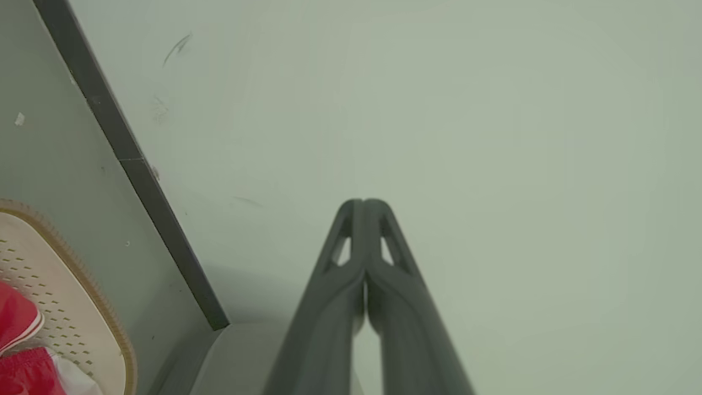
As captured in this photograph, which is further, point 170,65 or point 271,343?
point 271,343

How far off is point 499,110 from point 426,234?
23.4 cm

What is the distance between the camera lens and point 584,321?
0.733 meters

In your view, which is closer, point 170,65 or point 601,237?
point 170,65

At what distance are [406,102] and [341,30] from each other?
12.3 centimetres

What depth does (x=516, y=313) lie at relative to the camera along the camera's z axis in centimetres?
74.5

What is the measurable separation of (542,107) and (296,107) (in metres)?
0.320

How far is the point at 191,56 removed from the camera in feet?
1.735

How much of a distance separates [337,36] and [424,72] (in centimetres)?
11.6

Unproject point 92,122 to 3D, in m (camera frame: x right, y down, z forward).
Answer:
(-0.367, -0.106, 0.587)

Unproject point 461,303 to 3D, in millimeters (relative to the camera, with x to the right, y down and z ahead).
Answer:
(198, 187, 749)

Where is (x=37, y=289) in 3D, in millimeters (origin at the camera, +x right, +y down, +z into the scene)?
(-298, 88, 408)

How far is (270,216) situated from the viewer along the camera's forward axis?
68.6cm

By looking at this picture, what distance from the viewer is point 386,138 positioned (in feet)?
1.853

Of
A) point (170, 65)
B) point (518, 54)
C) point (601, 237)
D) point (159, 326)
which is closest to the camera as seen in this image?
point (518, 54)

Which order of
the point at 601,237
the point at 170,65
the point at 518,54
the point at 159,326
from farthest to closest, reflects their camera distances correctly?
the point at 159,326 → the point at 601,237 → the point at 170,65 → the point at 518,54

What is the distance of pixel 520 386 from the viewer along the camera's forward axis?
880 millimetres

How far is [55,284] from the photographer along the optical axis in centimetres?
40.4

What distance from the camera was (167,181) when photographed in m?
0.671

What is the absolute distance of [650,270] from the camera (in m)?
0.639

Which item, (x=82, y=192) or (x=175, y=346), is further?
(x=175, y=346)

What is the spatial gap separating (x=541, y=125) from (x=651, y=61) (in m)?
0.143

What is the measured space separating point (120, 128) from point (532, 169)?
59.7 cm
